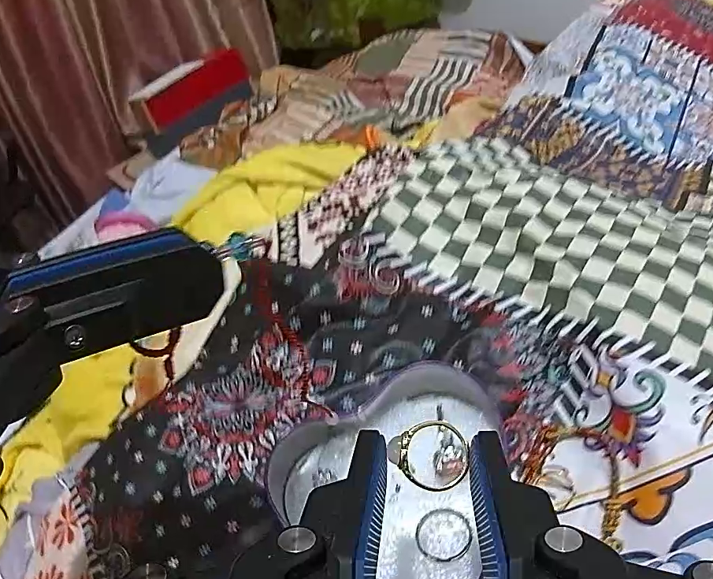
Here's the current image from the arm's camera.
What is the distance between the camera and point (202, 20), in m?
1.497 m.
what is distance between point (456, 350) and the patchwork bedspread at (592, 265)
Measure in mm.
86 mm.
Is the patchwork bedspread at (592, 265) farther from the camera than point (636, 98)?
No.
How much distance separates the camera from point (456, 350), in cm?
24.2 cm.
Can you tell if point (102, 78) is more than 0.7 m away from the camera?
Yes.
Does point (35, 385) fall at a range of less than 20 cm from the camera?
Yes.
